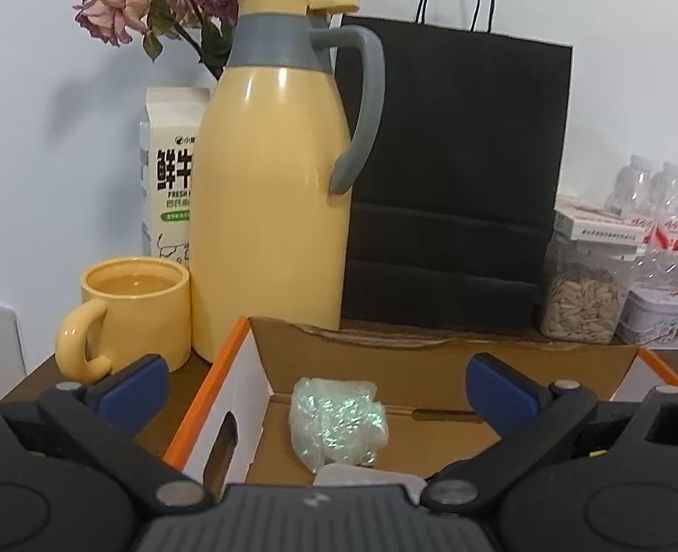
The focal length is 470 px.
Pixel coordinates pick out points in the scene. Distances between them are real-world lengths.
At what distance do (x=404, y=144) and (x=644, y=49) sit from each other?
0.403 metres

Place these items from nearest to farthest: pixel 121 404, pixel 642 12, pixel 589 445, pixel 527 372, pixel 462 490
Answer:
1. pixel 462 490
2. pixel 589 445
3. pixel 121 404
4. pixel 527 372
5. pixel 642 12

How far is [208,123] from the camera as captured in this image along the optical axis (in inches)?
13.52

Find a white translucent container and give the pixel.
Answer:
(366, 476)

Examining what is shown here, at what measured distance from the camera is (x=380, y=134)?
472mm

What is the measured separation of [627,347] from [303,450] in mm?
272

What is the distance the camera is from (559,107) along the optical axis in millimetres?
426

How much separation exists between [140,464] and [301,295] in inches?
12.23

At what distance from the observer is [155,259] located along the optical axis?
1.347 ft

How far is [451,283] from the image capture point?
0.502m

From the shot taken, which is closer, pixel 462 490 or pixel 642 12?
pixel 462 490

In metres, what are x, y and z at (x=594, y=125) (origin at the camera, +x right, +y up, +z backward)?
(0.348, 0.195, -0.540)

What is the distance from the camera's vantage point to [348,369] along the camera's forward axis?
0.344m

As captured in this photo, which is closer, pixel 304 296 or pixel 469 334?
pixel 304 296

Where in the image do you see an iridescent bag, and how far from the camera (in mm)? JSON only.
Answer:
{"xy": [338, 419], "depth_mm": 268}

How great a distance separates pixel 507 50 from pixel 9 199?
0.780m

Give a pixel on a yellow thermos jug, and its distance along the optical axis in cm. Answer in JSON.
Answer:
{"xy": [275, 213], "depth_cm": 34.7}

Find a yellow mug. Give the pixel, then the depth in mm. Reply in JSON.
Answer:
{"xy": [135, 313], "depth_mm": 337}

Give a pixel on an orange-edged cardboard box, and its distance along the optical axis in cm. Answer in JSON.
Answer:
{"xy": [447, 363], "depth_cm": 34.0}

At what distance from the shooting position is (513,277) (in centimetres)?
49.4

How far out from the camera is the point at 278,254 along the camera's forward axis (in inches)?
14.09

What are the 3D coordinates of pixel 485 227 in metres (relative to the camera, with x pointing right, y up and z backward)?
(0.157, 0.051, -0.482)

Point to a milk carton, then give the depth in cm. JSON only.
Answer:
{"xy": [169, 182], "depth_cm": 42.8}
